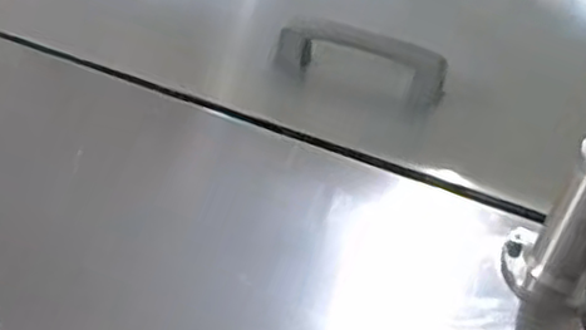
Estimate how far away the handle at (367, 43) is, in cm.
66.8
